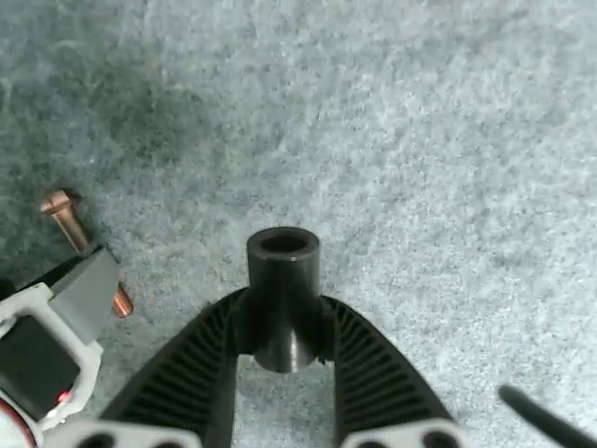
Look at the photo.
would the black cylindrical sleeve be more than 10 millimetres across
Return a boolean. true
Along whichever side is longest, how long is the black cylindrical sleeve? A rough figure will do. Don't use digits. forty millimetres
